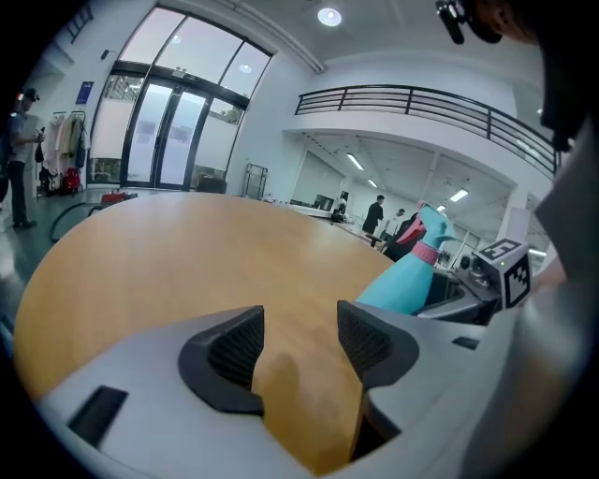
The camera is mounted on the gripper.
What's the distance to the spot at pixel (x=380, y=174) from the camera position?

4.45 m or so.

What's the distance between the spot at pixel (x=380, y=174) and the spot at pixel (x=353, y=135)?

~2.42 m

Measure how far the spot at pixel (x=328, y=278) and the spot at pixel (x=315, y=175) are from each other.

Straight line: 5.62 m.

What distance is the spot at pixel (x=418, y=152) from the camera at?

Looks like 2.10 m.

Looking at this photo, is the spot at pixel (x=328, y=278) farther from the camera than the spot at pixel (x=182, y=150)? (yes/no)

no

what is distance between the spot at pixel (x=318, y=202) and the spot at pixel (x=182, y=150)

Roughly 5.15 m in a straight line.

Which of these two is further from the camera: the spot at pixel (x=318, y=202), the spot at pixel (x=315, y=175)?

Farther: the spot at pixel (x=318, y=202)

